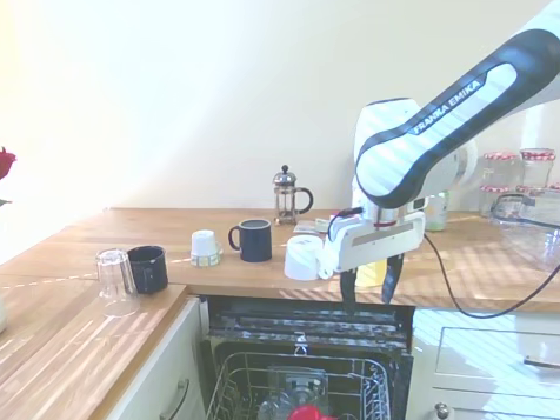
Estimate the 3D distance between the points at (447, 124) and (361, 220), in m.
0.241
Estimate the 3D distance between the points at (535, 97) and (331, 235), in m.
0.321
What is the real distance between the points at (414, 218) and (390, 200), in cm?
20.3
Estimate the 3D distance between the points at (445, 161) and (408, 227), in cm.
20.6
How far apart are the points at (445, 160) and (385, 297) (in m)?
0.313
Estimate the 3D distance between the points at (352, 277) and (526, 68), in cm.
38.8
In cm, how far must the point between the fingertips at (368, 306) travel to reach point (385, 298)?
4.0
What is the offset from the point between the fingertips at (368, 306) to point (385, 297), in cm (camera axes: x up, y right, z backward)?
1.6, 3.5, -1.4
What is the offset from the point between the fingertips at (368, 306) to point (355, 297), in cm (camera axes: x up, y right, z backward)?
1.9, -3.5, 4.0
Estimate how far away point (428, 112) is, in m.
0.541
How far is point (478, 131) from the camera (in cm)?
51.7
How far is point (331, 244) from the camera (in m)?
0.742
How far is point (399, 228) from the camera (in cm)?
78.7
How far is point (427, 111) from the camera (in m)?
0.543
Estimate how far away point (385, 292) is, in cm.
85.1
